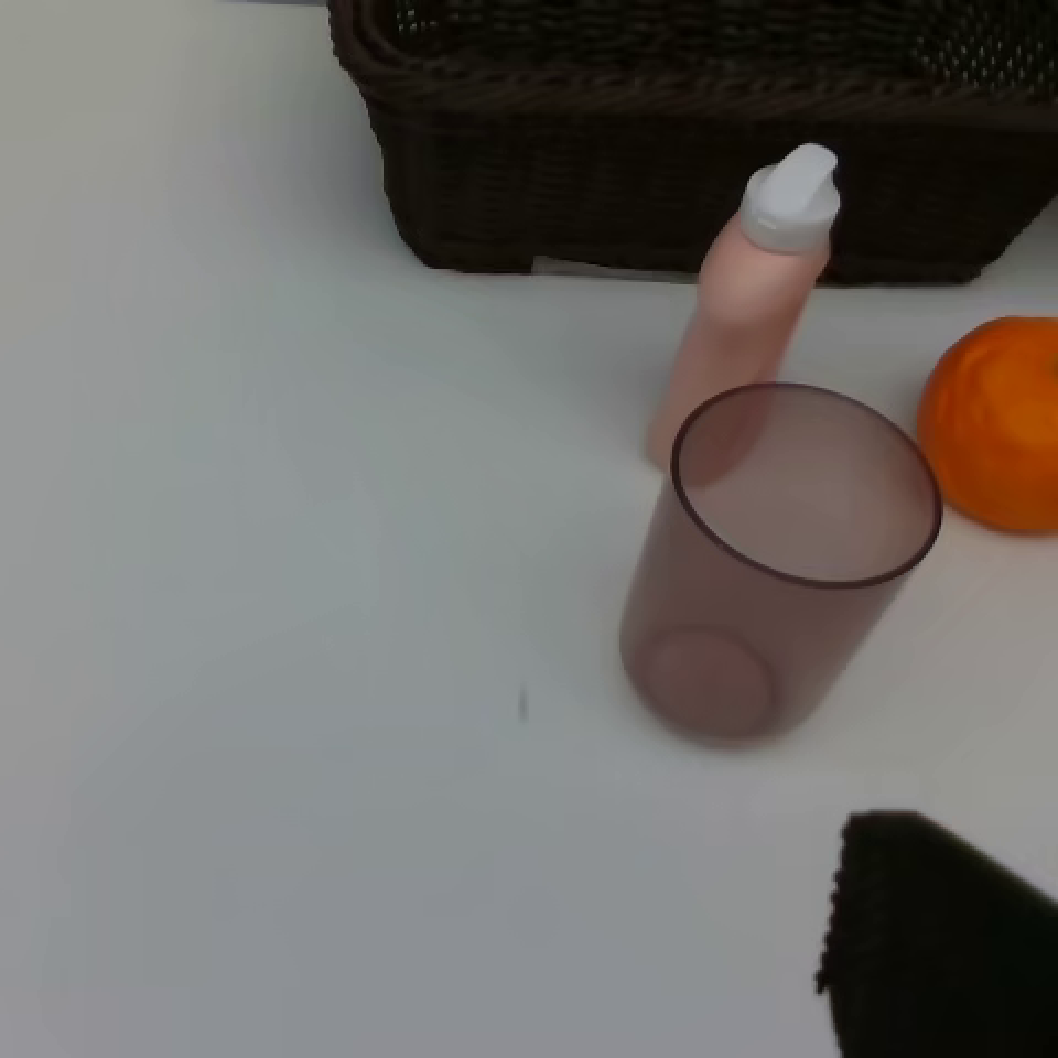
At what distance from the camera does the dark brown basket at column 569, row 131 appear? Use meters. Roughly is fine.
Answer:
0.46
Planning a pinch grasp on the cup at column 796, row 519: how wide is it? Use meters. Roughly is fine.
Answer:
0.06
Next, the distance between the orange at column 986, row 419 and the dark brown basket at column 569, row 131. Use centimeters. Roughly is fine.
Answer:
17
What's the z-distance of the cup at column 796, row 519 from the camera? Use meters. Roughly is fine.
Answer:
0.38
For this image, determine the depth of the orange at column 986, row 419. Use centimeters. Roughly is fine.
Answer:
44
